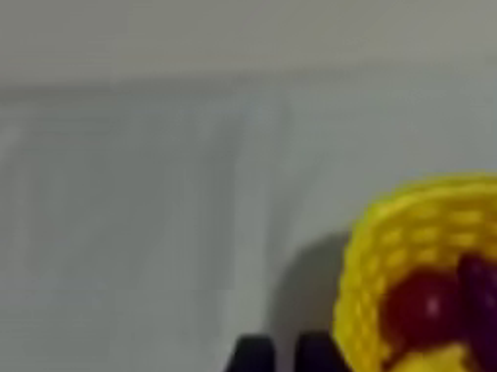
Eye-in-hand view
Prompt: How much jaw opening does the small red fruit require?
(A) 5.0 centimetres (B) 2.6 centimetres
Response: A

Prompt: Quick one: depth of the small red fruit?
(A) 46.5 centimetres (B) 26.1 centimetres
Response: A

